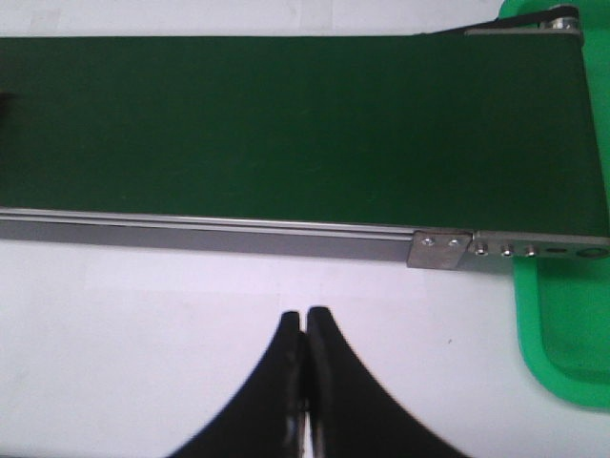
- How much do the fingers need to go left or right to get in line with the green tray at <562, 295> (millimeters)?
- 177 millimetres to the right
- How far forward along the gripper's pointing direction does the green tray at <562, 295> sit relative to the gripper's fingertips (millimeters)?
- 193 millimetres
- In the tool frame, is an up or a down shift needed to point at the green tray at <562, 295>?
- down
